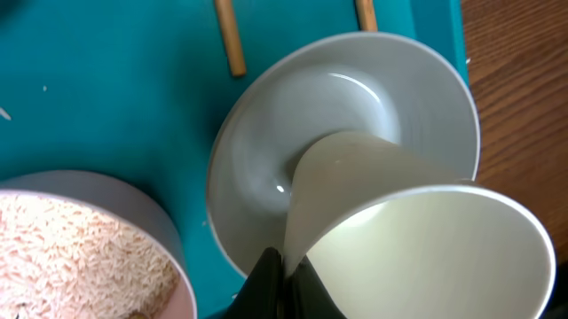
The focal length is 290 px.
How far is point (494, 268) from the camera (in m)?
0.093
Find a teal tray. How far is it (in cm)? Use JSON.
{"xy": [121, 92], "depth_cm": 13.2}
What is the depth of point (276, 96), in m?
0.137
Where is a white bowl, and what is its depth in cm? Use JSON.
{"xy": [367, 82], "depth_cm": 14.0}
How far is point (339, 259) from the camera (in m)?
0.135
